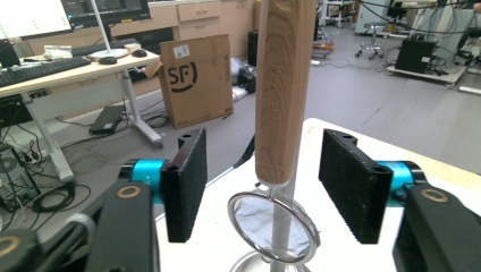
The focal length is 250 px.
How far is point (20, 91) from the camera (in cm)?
107.9
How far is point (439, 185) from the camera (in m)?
0.525
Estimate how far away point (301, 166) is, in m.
0.578
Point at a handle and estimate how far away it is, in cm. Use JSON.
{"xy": [287, 15], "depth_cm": 10.8}
